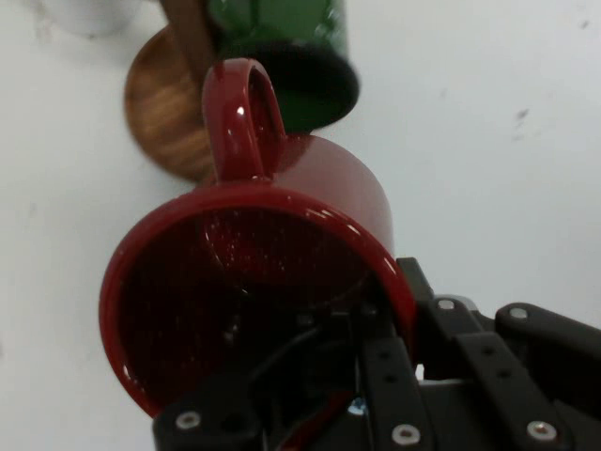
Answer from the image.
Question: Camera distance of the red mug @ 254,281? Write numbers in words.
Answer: Twenty-three centimetres

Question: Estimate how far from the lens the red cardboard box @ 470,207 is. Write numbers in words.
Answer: Not in this picture

